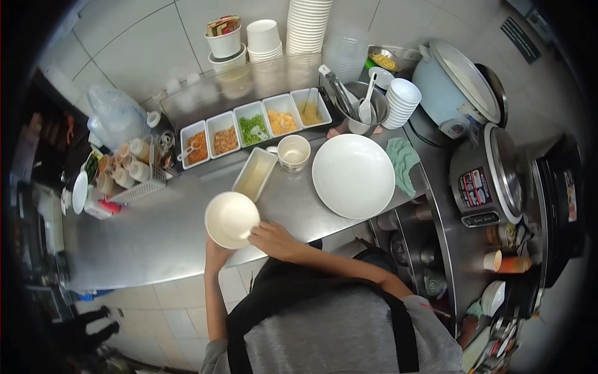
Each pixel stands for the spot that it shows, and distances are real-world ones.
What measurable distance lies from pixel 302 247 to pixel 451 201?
0.61 metres

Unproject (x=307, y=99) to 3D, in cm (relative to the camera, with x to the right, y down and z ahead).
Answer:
(0.7, -28.4, 55.4)

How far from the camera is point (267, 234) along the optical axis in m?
0.40

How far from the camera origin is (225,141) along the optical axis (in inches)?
20.24

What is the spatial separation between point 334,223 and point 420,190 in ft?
1.12

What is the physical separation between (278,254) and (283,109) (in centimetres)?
43.8

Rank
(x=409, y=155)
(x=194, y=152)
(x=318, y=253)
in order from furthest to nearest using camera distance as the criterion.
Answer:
1. (x=409, y=155)
2. (x=194, y=152)
3. (x=318, y=253)

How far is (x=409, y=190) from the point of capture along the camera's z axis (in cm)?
57.4

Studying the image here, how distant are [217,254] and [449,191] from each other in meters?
0.81

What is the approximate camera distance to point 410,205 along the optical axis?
3.142 ft

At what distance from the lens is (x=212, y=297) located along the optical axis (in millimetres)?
366

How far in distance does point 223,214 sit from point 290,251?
204 millimetres

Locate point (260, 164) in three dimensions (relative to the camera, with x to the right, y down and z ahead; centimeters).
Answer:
(-13.2, -7.7, 55.6)

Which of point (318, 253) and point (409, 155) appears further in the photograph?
point (409, 155)

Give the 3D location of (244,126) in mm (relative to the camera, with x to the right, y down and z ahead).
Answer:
(-187, -198, 551)

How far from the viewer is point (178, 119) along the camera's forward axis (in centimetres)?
47.7

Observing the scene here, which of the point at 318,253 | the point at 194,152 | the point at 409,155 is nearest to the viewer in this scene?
the point at 318,253

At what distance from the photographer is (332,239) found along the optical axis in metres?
1.36

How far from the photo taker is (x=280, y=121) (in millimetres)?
555

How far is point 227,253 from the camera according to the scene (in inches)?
16.83

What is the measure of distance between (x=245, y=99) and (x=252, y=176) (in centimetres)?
28.2

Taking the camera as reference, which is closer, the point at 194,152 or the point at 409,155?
the point at 194,152
